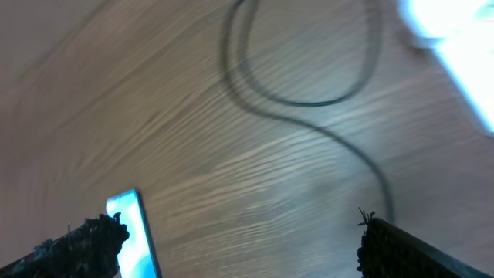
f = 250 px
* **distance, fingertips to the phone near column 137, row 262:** 38 centimetres.
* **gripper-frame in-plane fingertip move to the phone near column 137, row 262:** Left by 17 centimetres, then down by 27 centimetres.
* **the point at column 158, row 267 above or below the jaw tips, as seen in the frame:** Below.
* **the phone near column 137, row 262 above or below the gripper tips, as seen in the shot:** Below.
